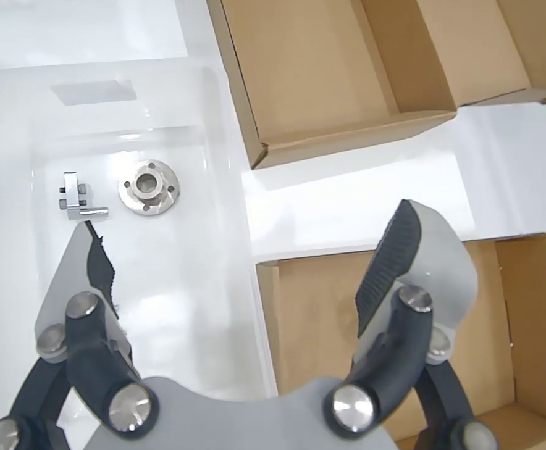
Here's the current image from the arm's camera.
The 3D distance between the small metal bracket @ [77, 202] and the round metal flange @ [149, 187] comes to 64 millimetres.
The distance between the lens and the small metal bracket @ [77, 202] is 259 millimetres.
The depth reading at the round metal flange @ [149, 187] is 278 millimetres.
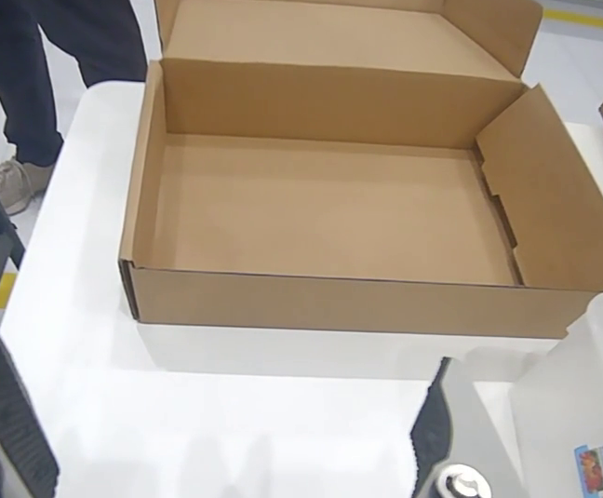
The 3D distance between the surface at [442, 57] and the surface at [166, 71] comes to 251 millimetres.
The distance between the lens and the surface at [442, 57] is 468 millimetres.
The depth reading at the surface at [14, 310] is 269 millimetres.
